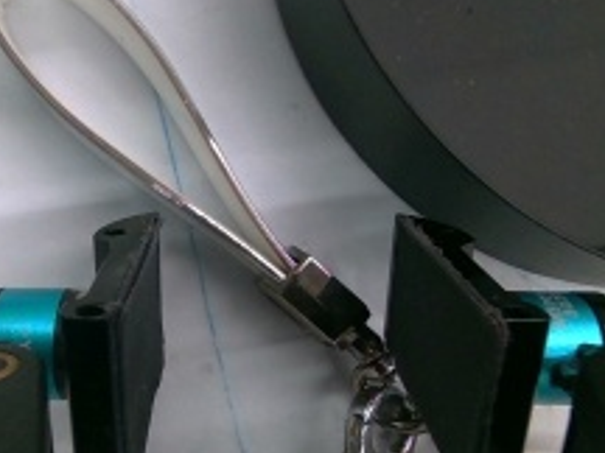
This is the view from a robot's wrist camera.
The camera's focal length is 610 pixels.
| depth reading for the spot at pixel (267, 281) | 10.3 centimeters |
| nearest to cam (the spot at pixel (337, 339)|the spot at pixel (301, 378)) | the spot at pixel (337, 339) |
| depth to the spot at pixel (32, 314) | 7.1 centimeters |
